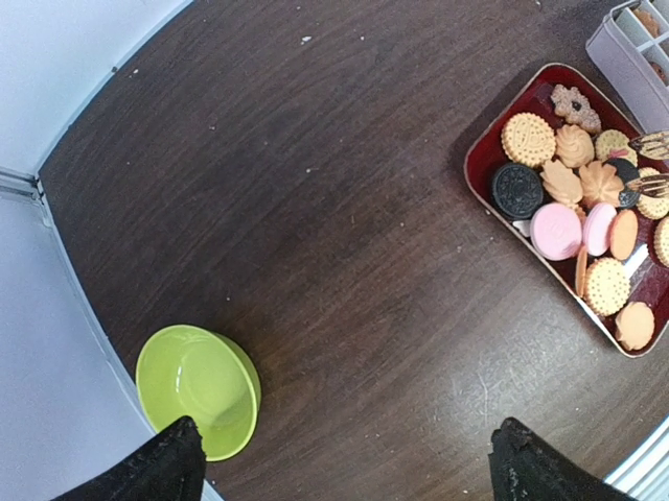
Question for the scene: gripper goes 9 cm ahead in its facing direction — is the green bowl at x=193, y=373 still beyond it?
Answer: yes
my fingertips and the red tray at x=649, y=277: how far apart?
Answer: ~31.6 cm
Does reaching the green bowl mean moving the hand left or right?
Answer: left
